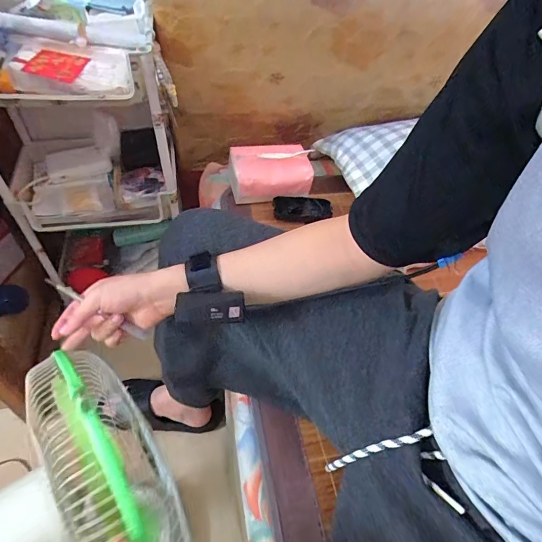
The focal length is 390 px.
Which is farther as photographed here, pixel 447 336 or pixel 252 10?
pixel 252 10

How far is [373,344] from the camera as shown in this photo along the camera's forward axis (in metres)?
0.425

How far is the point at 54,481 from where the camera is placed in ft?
1.358

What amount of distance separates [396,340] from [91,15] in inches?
26.02

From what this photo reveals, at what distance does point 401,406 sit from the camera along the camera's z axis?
37.6 cm

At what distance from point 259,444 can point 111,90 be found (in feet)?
1.725

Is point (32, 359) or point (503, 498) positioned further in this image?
point (32, 359)

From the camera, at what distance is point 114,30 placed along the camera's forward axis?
1.996 ft

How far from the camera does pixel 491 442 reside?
0.297 m

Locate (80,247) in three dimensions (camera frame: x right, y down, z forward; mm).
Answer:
(-468, -58, 952)

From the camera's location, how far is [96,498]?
0.412 metres

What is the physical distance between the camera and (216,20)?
63.7 cm

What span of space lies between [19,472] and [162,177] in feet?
2.053

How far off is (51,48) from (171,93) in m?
0.184

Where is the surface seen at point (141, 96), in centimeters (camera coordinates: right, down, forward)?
(-19.8, -26.7, 59.3)

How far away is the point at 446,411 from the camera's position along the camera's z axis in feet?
1.049

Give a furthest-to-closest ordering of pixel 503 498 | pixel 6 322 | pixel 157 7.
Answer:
pixel 6 322
pixel 157 7
pixel 503 498

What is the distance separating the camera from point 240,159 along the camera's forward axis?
698mm

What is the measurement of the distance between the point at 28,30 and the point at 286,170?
44.5 centimetres

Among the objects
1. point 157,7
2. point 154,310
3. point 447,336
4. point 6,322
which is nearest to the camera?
point 447,336

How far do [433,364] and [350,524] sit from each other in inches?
6.48

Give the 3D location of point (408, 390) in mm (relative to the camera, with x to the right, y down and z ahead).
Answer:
(137, 118, 383)

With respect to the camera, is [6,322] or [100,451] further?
[6,322]
